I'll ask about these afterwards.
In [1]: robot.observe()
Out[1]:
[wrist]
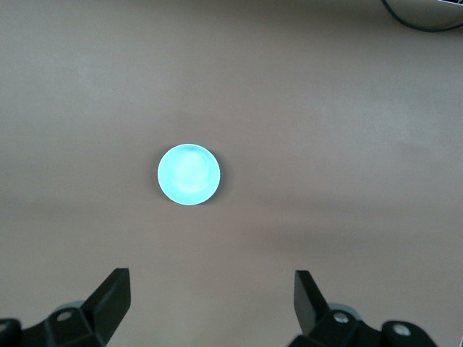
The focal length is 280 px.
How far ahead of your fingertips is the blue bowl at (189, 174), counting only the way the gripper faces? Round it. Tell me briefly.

16 inches.

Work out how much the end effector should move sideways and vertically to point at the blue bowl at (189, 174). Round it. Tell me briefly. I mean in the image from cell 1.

Translate 3 inches left and 0 inches up.

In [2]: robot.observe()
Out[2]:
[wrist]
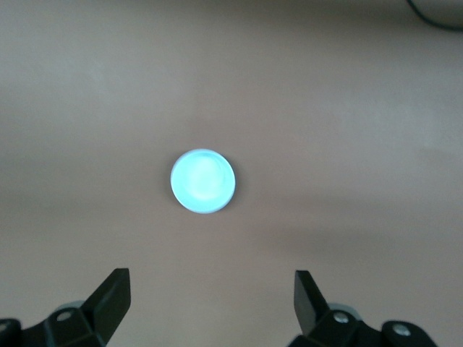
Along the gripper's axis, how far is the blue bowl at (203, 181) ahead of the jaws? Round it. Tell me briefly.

It's 16 inches.

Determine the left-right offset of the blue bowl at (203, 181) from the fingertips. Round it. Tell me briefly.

Should be 2 inches left.

